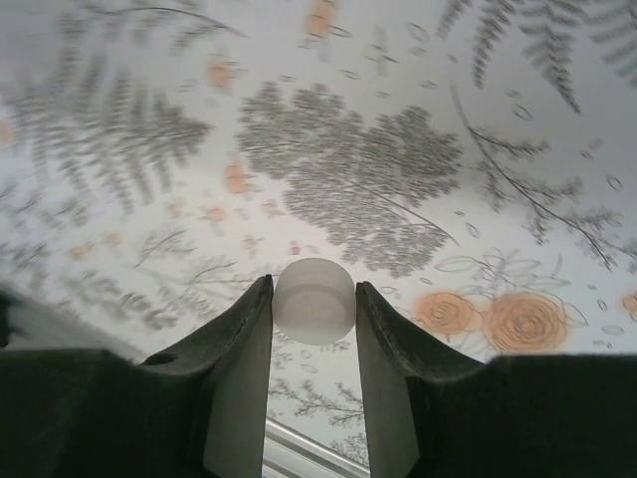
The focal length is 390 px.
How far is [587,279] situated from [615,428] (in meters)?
0.193

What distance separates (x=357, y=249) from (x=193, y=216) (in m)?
0.107

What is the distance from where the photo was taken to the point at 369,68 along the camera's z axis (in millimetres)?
188

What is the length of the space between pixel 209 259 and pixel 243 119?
3.70 inches

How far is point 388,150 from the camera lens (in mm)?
199

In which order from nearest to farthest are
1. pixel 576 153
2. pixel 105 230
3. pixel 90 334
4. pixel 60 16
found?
pixel 576 153 → pixel 60 16 → pixel 105 230 → pixel 90 334

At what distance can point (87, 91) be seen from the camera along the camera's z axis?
0.791 ft

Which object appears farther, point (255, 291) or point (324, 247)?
point (324, 247)

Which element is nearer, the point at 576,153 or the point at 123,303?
the point at 576,153

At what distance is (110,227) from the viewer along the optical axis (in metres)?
0.273

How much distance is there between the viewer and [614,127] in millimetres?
167

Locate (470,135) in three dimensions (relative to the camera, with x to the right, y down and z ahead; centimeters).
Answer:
(7.1, -4.8, 18.5)

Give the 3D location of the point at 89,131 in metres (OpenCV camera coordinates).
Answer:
(-0.150, -0.068, 0.251)

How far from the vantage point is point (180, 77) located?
21.9cm

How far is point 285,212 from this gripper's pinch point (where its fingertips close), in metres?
0.087

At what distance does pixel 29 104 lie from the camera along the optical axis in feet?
0.847

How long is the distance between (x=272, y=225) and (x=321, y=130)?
0.063 m

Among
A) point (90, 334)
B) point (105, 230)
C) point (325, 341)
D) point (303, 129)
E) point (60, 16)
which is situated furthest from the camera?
point (90, 334)

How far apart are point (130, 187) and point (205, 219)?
0.187 feet

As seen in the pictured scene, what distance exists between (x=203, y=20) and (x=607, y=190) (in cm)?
21.5

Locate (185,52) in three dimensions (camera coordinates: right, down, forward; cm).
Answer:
(-7.4, -10.2, 21.3)

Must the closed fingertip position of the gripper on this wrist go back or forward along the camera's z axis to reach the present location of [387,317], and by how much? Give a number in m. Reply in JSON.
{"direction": "back", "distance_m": 0.046}

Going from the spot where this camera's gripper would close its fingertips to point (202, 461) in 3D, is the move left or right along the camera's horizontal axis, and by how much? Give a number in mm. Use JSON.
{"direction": "left", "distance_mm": 18}

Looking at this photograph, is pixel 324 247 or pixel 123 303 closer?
pixel 324 247

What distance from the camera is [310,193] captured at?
0.219 m

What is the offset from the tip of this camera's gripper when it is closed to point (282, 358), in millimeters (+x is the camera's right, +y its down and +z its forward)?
(-24, 62, 116)

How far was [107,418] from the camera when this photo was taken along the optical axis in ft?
0.124
